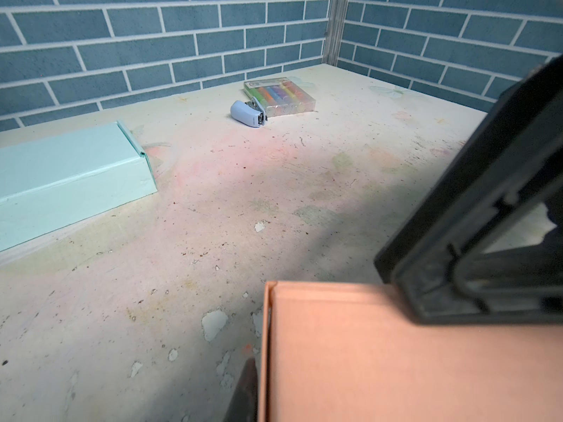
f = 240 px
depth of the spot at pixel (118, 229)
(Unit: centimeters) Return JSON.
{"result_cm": 22.7}

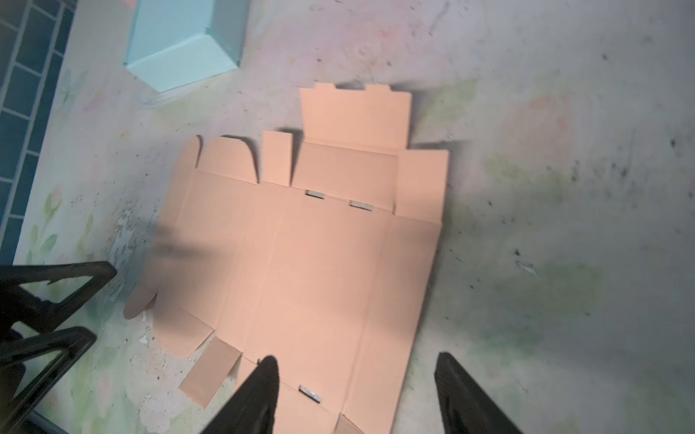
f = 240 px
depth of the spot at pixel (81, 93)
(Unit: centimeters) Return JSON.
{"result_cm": 43.9}

